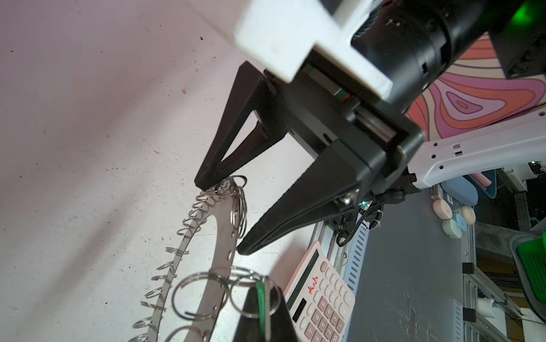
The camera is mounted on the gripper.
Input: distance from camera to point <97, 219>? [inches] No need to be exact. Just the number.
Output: 11
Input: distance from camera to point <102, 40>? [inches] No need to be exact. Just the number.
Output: 13
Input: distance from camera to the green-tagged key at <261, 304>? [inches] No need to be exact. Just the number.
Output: 3
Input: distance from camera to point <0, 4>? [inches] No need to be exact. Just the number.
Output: 11
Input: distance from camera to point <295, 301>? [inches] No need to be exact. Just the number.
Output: 14
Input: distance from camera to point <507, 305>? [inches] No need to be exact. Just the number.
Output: 28
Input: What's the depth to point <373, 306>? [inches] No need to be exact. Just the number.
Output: 18
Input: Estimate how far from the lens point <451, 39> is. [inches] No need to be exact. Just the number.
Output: 5
